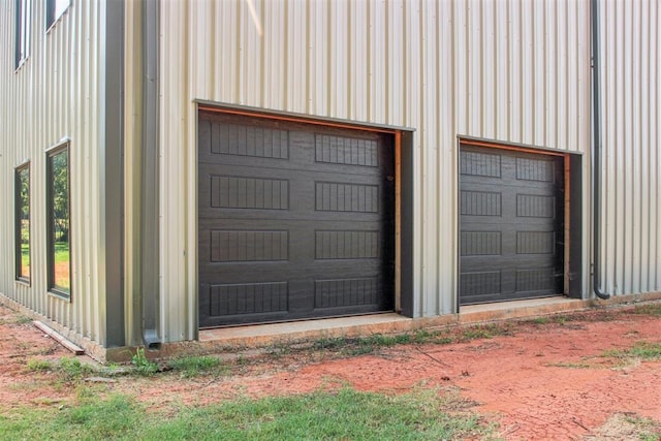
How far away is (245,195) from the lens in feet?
21.3

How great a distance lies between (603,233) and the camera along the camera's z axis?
9711 mm

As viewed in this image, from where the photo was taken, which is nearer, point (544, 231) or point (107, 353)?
point (107, 353)

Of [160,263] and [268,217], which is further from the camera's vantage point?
[268,217]

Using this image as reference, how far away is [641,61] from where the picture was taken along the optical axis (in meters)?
10.5

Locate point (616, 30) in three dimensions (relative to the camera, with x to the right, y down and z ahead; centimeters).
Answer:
(510, -340, 1001)

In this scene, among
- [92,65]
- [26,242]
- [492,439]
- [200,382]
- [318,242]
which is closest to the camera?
[492,439]

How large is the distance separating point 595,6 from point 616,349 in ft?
20.6

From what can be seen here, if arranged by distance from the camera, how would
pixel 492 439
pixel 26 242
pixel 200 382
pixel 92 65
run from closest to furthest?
pixel 492 439
pixel 200 382
pixel 92 65
pixel 26 242

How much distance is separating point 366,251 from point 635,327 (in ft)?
12.6

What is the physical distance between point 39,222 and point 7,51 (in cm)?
430

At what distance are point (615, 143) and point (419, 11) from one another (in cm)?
479

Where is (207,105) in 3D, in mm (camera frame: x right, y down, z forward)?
(-1318, -1224, 5980)

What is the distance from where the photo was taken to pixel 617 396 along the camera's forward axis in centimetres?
436

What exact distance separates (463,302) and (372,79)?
142 inches

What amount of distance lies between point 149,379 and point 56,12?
202 inches

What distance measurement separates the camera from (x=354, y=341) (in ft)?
21.5

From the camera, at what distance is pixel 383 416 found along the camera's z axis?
3857mm

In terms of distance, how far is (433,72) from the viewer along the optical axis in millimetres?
7691

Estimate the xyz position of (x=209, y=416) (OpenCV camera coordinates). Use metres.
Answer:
(-0.83, 1.34, 3.84)

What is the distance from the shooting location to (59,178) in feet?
22.7

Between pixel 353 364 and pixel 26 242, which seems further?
pixel 26 242

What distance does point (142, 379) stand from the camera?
4.94 metres
